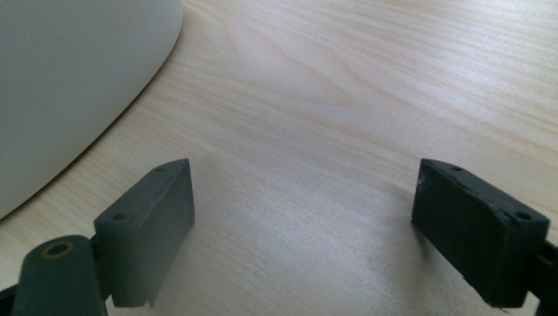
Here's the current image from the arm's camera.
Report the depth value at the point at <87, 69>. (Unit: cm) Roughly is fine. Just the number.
12
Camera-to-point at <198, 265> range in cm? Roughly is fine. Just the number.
11
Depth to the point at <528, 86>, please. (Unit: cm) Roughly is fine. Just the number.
14
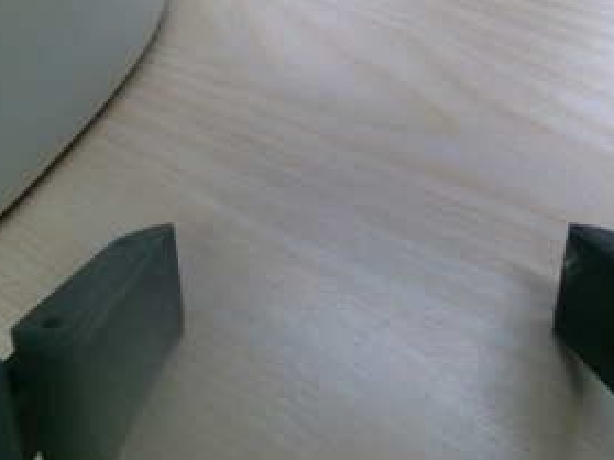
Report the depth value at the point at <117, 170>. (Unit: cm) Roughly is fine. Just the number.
14
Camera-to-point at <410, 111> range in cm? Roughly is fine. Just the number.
14
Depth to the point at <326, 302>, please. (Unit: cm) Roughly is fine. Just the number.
12
